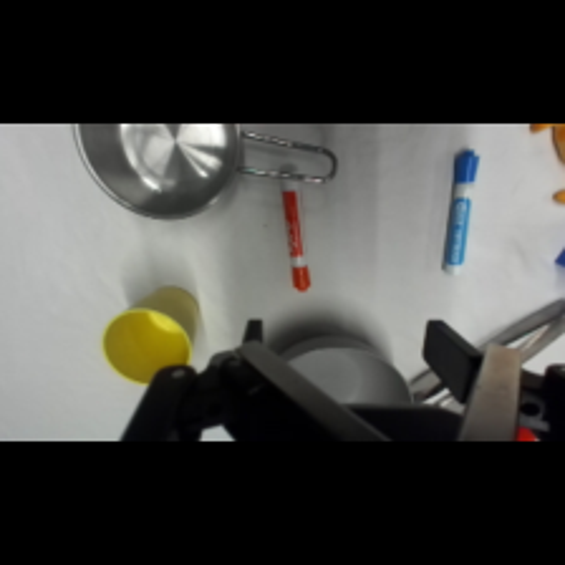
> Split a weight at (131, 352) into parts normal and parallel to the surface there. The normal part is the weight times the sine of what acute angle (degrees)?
roughly 9 degrees
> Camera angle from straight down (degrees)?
roughly 19 degrees
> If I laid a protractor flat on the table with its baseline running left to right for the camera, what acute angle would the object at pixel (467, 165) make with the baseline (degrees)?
roughly 87 degrees
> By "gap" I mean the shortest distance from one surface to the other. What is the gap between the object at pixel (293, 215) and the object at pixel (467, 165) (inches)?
roughly 5.8 in
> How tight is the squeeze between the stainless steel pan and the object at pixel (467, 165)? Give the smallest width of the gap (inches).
roughly 5.2 in
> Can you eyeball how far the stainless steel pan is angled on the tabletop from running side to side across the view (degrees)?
roughly 0 degrees
